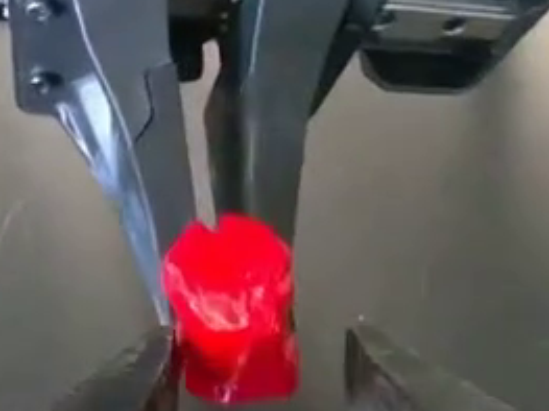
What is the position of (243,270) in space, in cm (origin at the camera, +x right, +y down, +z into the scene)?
(-0.5, 1.0, 10.3)

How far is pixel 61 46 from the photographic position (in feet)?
0.446

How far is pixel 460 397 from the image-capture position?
3.15 inches

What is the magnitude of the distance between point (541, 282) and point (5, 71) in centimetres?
33.4

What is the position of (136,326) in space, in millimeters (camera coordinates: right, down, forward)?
(-51, 45, 246)

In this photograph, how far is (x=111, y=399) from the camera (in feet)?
0.243

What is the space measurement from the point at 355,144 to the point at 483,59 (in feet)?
0.470

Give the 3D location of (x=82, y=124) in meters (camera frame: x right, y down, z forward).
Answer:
(-0.040, -0.017, 0.140)

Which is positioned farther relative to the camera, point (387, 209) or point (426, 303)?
point (387, 209)

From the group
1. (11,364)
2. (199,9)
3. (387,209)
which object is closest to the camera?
(199,9)

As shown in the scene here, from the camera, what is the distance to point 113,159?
128 mm

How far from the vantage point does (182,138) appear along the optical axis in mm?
123

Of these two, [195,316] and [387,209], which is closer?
[195,316]

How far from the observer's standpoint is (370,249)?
27.1 centimetres

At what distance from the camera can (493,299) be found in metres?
0.247

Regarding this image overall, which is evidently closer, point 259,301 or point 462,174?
point 259,301

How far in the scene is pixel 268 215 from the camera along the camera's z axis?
5.03 inches

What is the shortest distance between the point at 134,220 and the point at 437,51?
0.334 ft

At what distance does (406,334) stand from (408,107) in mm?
150

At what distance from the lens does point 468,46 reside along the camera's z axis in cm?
18.3

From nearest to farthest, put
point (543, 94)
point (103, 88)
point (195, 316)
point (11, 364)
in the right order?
point (195, 316) < point (103, 88) < point (11, 364) < point (543, 94)

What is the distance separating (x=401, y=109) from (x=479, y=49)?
0.549ft

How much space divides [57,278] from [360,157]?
147 mm
